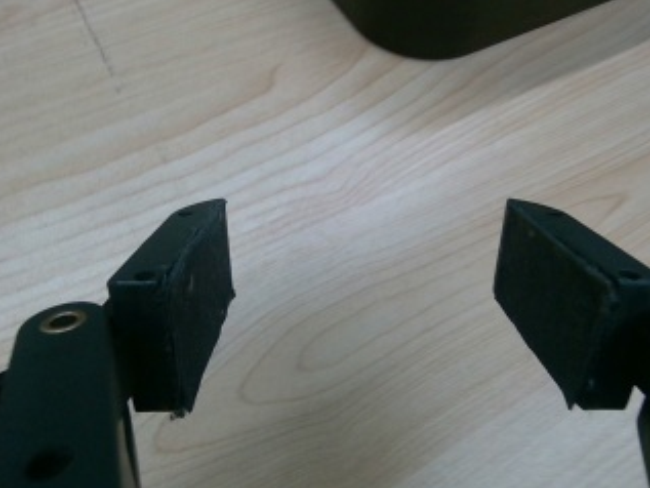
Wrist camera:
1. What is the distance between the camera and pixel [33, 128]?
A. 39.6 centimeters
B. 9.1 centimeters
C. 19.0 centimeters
C.
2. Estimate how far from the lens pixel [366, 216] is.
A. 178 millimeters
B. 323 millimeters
A.
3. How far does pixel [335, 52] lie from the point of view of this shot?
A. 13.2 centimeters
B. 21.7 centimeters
B.
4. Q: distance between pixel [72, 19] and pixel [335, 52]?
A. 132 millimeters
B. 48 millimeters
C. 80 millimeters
A.
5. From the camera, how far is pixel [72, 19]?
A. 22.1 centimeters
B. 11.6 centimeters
A.
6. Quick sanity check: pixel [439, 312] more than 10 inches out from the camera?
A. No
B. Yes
A.
